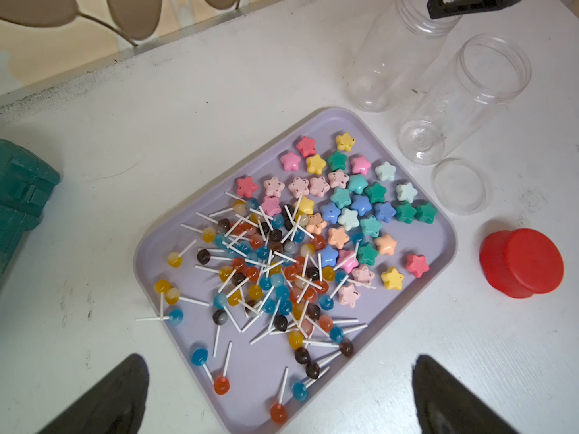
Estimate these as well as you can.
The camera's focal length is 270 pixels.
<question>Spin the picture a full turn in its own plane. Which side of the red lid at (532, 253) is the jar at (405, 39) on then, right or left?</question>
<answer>left</answer>
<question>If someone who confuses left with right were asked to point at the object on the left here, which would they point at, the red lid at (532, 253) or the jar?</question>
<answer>the red lid</answer>
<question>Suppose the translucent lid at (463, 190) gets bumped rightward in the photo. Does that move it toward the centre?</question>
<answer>no</answer>
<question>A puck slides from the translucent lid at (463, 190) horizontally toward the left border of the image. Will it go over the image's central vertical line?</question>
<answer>yes</answer>
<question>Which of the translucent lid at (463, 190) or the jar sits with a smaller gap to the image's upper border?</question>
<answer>the jar</answer>
